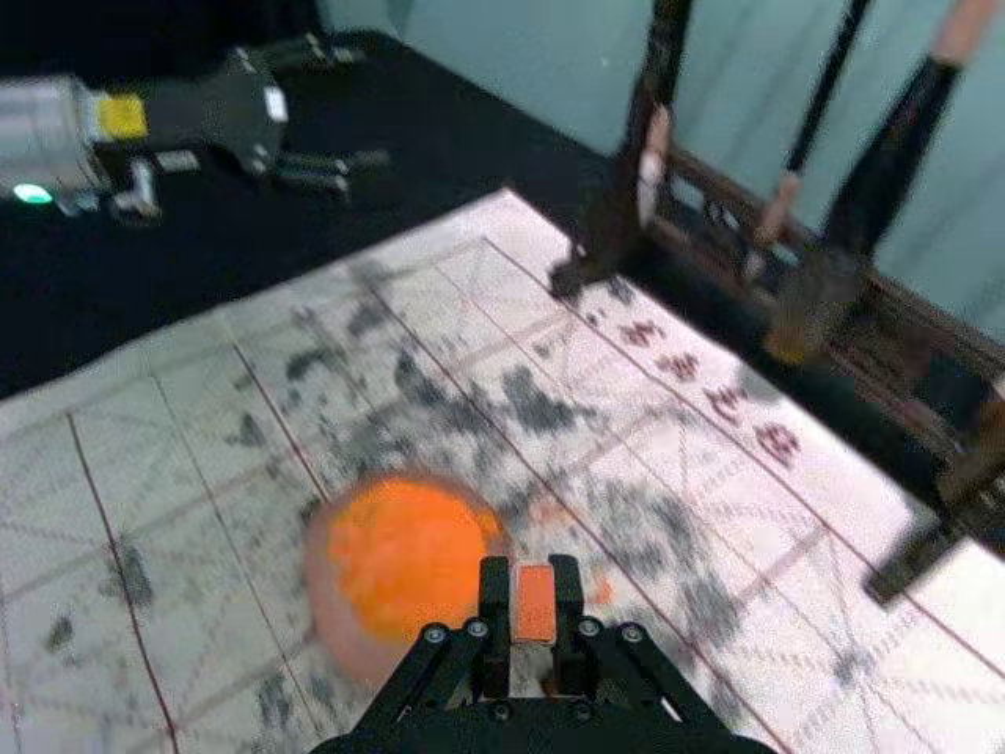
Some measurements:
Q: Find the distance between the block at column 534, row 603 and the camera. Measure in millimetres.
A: The block at column 534, row 603 sits about 150mm away.
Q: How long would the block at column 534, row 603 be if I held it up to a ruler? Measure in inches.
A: close to 0.7in
